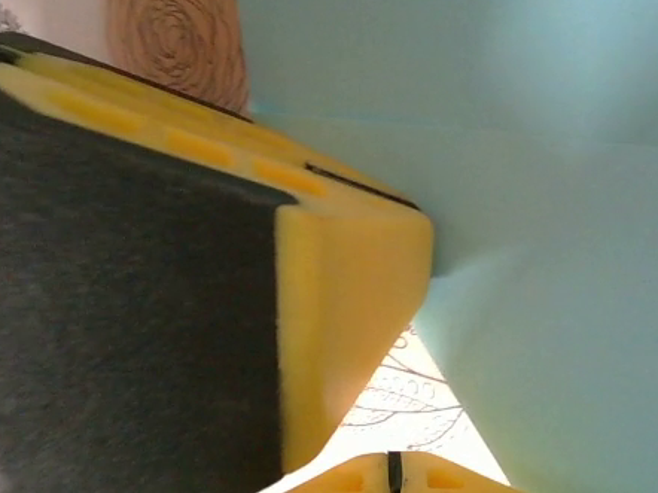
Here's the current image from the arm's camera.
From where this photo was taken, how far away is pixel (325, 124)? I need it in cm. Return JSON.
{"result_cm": 10.3}
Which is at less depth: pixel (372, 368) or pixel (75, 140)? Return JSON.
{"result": "pixel (75, 140)"}
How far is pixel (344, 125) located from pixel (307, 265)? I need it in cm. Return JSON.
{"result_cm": 4.5}
